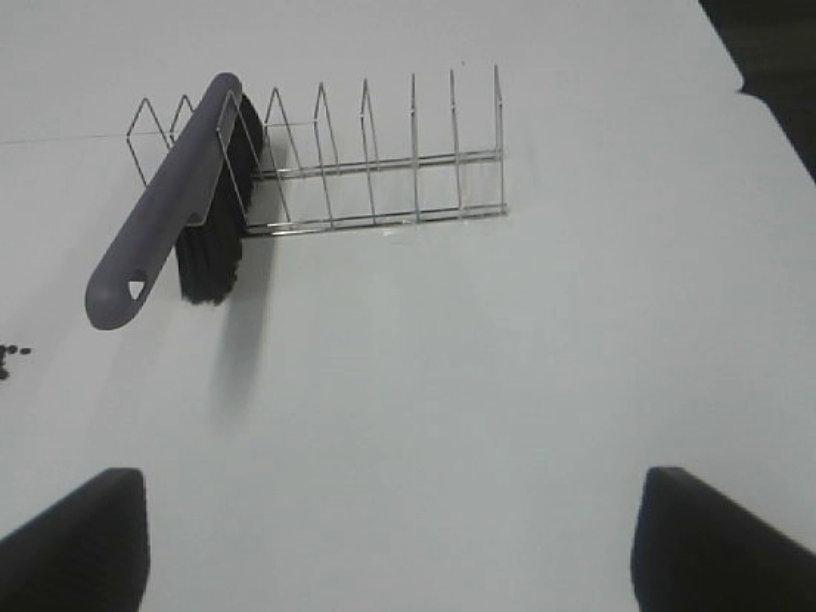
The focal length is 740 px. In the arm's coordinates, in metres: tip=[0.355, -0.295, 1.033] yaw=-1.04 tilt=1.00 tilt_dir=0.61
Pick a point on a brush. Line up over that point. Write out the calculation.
Brush: pixel (168, 223)
Spot straight below the gripper: below the image
Gap right in the image ~ -0.163 m
Gap up in the image ~ 0.294 m
Image right, in the arm's axes = (cos(yaw), sin(yaw)) = (cos(-1.04), sin(-1.04)) = (0.506, -0.862)
Image up, in the arm's axes = (-sin(yaw), cos(yaw)) = (0.862, 0.506)
Move = gap right * image right + gap up * image up = -0.163 * (0.506, -0.862) + 0.294 * (0.862, 0.506) = (0.171, 0.289) m
Goal = tip + move = (0.355, -0.295) + (0.171, 0.289) = (0.526, -0.006) m
Length of the move = sqrt(0.171**2 + 0.289**2) = 0.336 m
Lined up already (within 0.02 m)? 0.336 >= 0.02, so no
